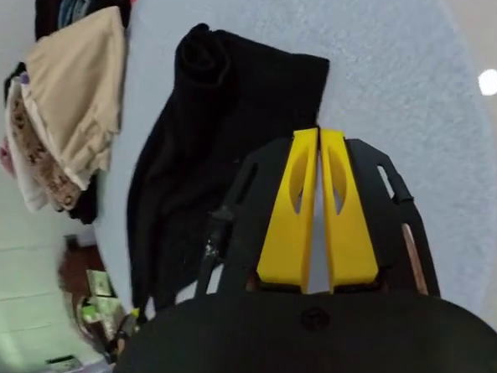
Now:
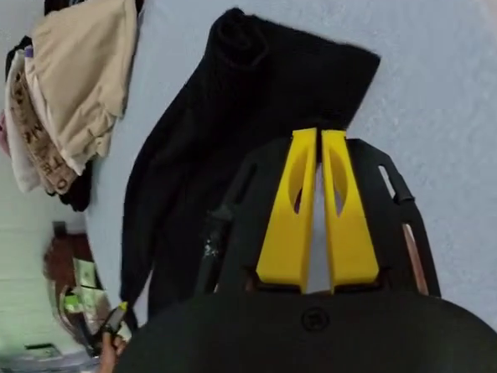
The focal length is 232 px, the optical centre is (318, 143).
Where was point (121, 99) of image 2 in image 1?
[115, 115]
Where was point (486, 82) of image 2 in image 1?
[443, 84]
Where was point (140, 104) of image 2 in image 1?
[133, 118]
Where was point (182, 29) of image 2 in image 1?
[164, 45]
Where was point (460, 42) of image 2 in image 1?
[415, 44]
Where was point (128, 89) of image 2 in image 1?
[122, 104]
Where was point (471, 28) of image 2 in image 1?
[427, 28]
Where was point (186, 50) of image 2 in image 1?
[169, 66]
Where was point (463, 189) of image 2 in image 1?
[422, 194]
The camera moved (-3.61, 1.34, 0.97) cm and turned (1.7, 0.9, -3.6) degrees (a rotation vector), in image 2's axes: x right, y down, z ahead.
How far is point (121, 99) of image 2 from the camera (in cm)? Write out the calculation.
In image 1: (115, 115)
Lens distortion: too large to triangulate
Depth ≈ 42.2 cm
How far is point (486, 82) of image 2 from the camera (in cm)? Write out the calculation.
In image 1: (443, 84)
Lens distortion: too large to triangulate
Depth ≈ 14.7 cm
